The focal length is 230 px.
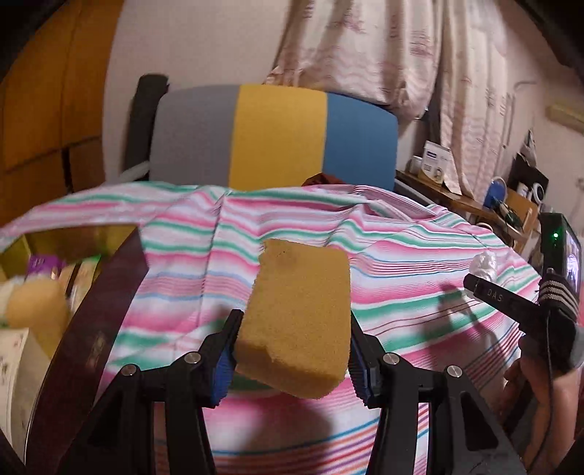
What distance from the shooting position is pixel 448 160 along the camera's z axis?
0.945 m

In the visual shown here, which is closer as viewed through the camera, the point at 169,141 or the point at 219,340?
the point at 219,340

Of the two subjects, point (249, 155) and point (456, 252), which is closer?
point (456, 252)

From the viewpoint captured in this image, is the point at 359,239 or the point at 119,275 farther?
the point at 359,239

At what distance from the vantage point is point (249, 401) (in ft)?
0.398

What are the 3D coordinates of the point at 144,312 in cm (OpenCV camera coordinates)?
(-12.8, 5.0, 16.3)

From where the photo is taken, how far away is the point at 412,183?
1056 millimetres

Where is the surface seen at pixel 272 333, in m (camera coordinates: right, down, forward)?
(-0.007, 0.031, 0.086)

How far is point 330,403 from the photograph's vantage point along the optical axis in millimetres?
122

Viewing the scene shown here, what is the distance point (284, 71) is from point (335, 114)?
0.382 metres

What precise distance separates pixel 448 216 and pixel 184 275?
0.797 m

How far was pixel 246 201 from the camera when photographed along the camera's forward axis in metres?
0.388

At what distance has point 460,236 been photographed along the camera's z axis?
45.4 cm

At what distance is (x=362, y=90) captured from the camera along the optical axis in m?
0.808

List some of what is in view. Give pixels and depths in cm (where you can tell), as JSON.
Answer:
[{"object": "yellow rectangular sponge", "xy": [295, 321], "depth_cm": 9.2}, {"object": "dark-rimmed container", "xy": [91, 314]}]

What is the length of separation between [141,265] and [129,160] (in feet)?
3.272

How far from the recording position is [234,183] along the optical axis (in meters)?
0.857

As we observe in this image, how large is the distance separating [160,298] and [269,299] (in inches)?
5.40
